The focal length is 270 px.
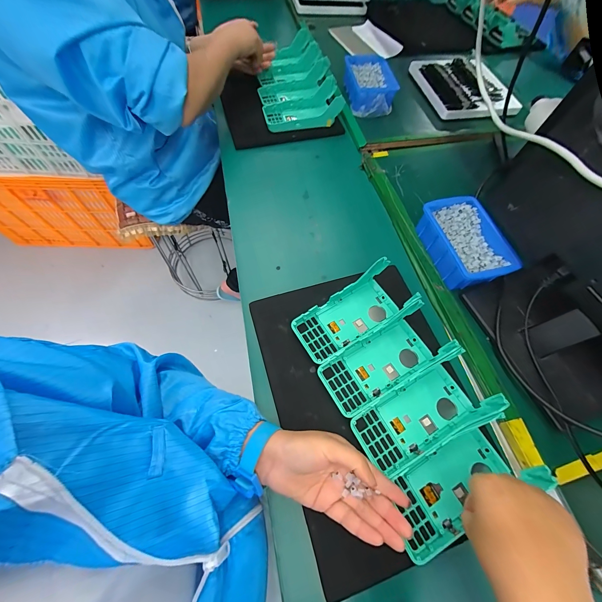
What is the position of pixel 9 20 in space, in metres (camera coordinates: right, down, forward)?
(-0.397, -0.383, 0.371)

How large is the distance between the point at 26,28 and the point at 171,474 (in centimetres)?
61.3

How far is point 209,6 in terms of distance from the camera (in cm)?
96.7

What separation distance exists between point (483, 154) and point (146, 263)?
1.37 meters

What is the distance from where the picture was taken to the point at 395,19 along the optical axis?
2.904ft

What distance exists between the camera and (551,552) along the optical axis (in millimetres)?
193

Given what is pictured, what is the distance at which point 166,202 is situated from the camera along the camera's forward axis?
677mm

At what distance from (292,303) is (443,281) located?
24.4cm

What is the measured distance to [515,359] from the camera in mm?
374

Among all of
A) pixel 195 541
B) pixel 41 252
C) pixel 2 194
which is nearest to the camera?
pixel 195 541

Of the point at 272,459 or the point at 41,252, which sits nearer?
the point at 272,459

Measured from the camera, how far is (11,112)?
0.78 m

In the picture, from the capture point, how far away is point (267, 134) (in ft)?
1.99

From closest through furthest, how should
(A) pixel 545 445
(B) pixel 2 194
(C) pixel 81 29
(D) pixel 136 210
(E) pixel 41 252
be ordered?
(A) pixel 545 445 < (C) pixel 81 29 < (D) pixel 136 210 < (B) pixel 2 194 < (E) pixel 41 252

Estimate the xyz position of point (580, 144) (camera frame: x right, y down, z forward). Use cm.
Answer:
(32.0, -17.9, 31.1)

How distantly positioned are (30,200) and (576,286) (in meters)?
1.59

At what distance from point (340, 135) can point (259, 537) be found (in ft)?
2.35

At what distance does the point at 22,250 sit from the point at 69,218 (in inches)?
14.58

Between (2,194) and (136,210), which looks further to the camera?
(2,194)

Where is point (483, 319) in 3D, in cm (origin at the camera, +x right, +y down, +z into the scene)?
(27.3, 2.8, 40.7)

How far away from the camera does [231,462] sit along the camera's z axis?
0.963 feet

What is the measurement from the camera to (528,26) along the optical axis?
839 millimetres

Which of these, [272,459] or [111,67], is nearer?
[272,459]
